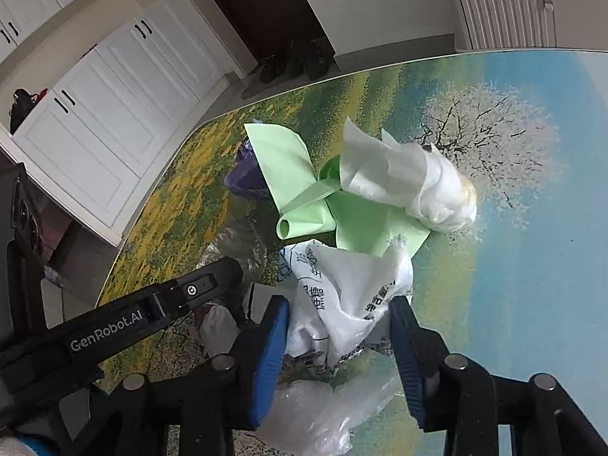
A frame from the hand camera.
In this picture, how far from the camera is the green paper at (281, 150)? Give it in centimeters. It's 14.4 centimeters away.
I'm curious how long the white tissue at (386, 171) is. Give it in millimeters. 61 millimeters or so.
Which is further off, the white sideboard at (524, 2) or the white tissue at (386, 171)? The white sideboard is the more distant one.
